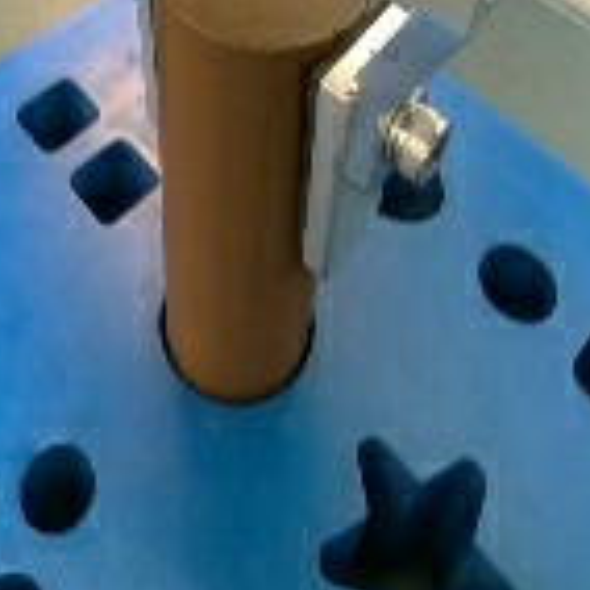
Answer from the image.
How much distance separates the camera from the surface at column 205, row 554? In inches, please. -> Roughly 5.9in.
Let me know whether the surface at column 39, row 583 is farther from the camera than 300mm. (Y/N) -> N.
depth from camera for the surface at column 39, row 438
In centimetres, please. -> Roughly 15.9cm.
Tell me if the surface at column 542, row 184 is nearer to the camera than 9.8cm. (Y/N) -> N.
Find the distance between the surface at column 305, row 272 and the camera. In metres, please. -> Roughly 0.146m.
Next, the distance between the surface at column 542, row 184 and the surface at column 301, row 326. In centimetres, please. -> Roughly 10.0cm.
